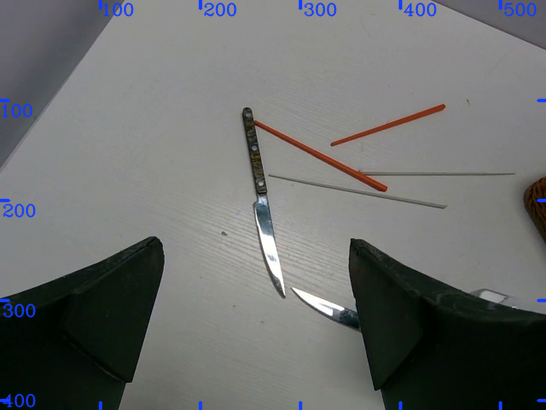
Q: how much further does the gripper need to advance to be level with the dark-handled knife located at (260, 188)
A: 0.19 metres
